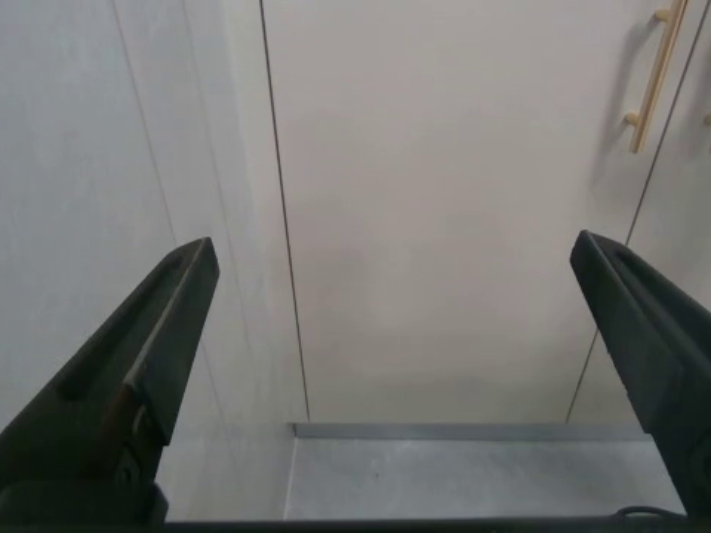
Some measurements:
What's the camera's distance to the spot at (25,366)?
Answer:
The spot at (25,366) sits about 0.237 m away.
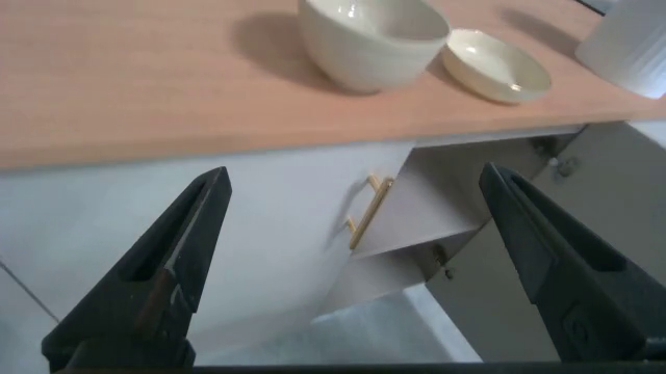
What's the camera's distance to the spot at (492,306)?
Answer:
The spot at (492,306) sits about 0.843 m away.
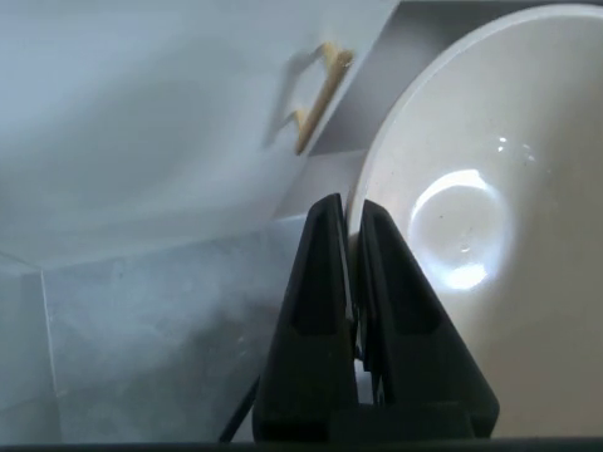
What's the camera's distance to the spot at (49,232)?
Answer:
The spot at (49,232) sits about 0.560 m away.
